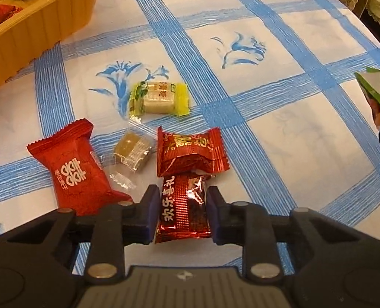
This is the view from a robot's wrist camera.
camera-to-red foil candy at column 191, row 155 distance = 172 mm
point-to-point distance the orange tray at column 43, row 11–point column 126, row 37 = 86 mm
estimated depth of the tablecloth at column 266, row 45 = 253 mm
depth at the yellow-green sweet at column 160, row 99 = 197 mm
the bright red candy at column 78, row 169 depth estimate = 151 mm
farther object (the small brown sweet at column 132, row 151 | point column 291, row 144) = Point column 291, row 144
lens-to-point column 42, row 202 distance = 165 mm
